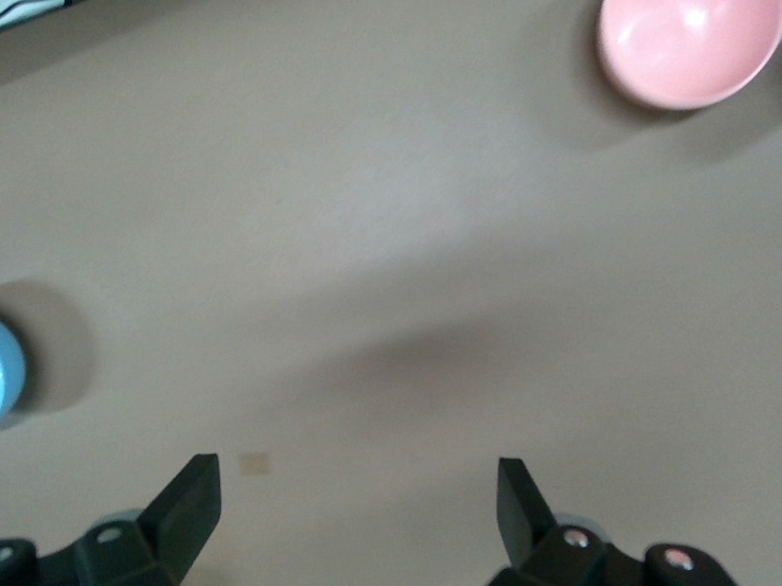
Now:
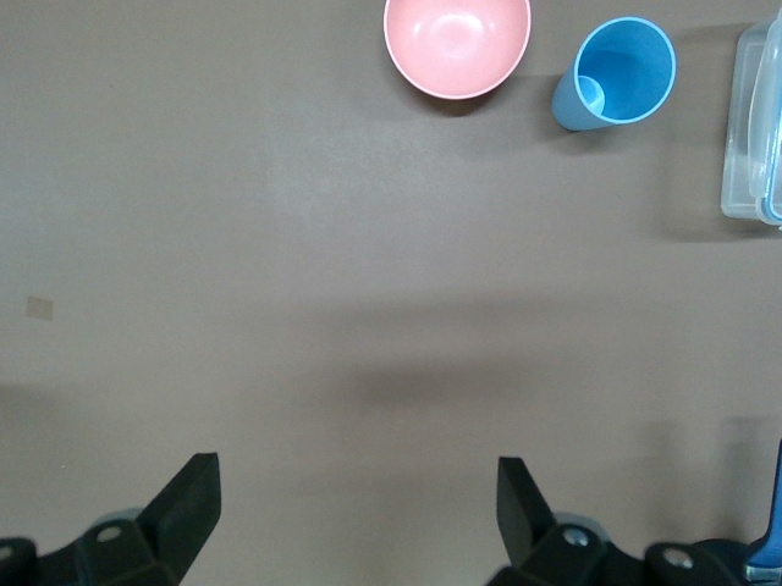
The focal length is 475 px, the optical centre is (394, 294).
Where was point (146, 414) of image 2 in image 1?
[396, 549]
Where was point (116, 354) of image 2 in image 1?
[349, 492]
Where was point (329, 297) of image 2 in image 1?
[576, 367]
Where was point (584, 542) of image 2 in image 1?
on the gripper
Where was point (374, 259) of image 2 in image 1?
[619, 311]
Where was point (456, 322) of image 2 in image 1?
[729, 356]
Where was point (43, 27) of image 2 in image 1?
[195, 163]
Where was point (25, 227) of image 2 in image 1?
[219, 381]
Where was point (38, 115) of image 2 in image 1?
[208, 257]
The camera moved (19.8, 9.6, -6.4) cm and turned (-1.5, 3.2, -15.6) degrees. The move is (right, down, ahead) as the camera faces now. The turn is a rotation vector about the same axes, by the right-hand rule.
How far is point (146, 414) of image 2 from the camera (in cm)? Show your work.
Same point in image 1: (396, 549)
Lens distortion: small
Without the rotation = (396, 549) rotated by (1.5, -3.2, 15.6) degrees = (303, 522)
Parallax in x = 303 - 146 = 157 px
Pixels from centre = 303 - 394 = -91 px
Depth = (focal length × move right - pixels from centre × move ahead) / parallax = (475 × 19.8 - (-91) × (-6.4)) / 157 = (9405 - 582.4) / 157 = 8822.6 / 157 = 56.2 cm
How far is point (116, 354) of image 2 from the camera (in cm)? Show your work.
Same point in image 1: (349, 492)
Lens distortion: small
Without the rotation = (349, 492) rotated by (1.5, -3.2, 15.6) degrees = (273, 457)
Parallax in x = 273 - 116 = 157 px
Pixels from centre = 273 - 394 = -121 px
Depth = (focal length × move right - pixels from centre × move ahead) / parallax = (475 × 19.8 - (-121) × (-6.4)) / 157 = (9405 - 774.4) / 157 = 8630.6 / 157 = 55.0 cm
